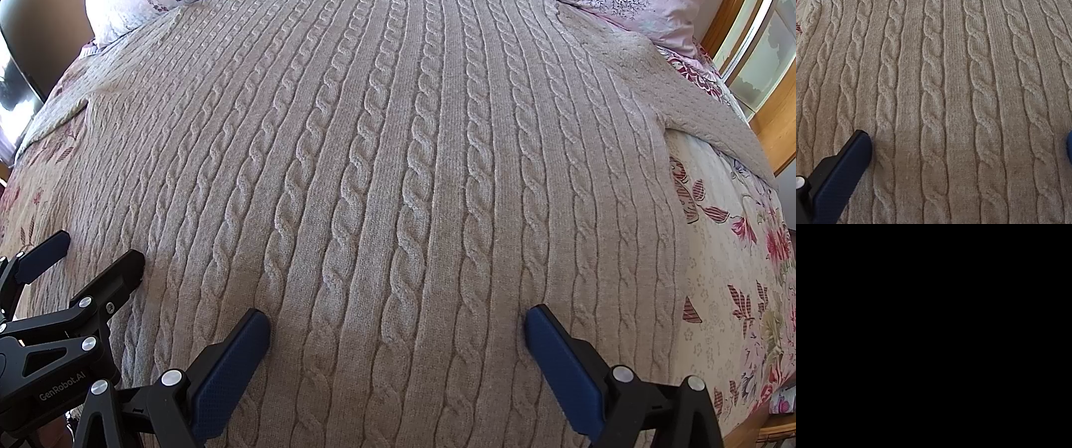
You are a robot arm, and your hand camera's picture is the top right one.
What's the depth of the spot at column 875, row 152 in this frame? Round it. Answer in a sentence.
The depth of the spot at column 875, row 152 is 0.12 m.
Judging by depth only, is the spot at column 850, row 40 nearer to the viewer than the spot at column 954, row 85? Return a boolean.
False
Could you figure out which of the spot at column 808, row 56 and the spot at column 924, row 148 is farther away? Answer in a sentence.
When the spot at column 808, row 56 and the spot at column 924, row 148 are compared by camera distance, the farther is the spot at column 808, row 56.
